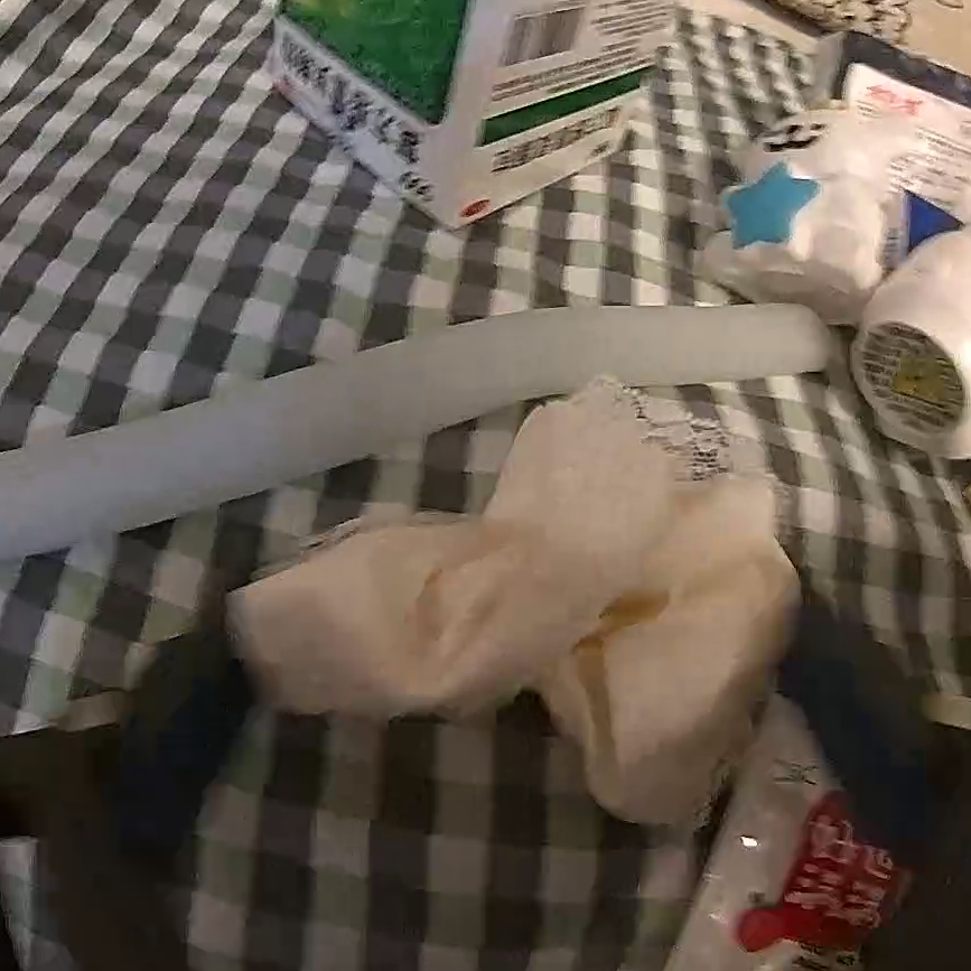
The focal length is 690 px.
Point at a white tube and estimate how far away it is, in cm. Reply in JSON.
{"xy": [242, 440], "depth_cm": 12.5}
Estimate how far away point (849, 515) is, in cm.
14.8
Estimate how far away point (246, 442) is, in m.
0.125
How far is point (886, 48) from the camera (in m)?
0.199
